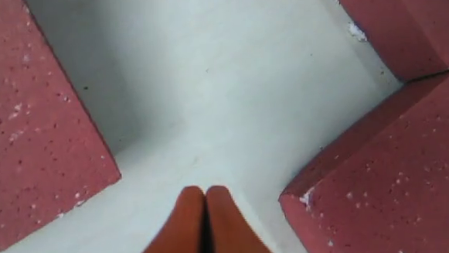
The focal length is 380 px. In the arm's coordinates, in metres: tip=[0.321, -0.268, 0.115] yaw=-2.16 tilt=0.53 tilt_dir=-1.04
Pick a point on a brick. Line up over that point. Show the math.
Brick: pixel (32, 157)
Where the gripper would land: (154, 188)
Offset right in the image ≈ -0.062 m
Offset up in the image ≈ 0.019 m
Image right, in the arm's axes = (cos(yaw), sin(yaw)) = (cos(-2.16), sin(-2.16)) = (-0.556, -0.831)
Image up, in the arm's axes = (-sin(yaw), cos(yaw)) = (0.831, -0.556)
Move = offset right × image right + offset up × image up = -0.062 × (-0.556, -0.831) + 0.019 × (0.831, -0.556) = (0.050, 0.041) m
Target = tip + move = (0.321, -0.268) + (0.050, 0.041) = (0.371, -0.227) m
Distance to move = √(0.050² + 0.041²) = 0.065 m
Already lined up (within 0.02 m)? 0.065 ≥ 0.02, so no
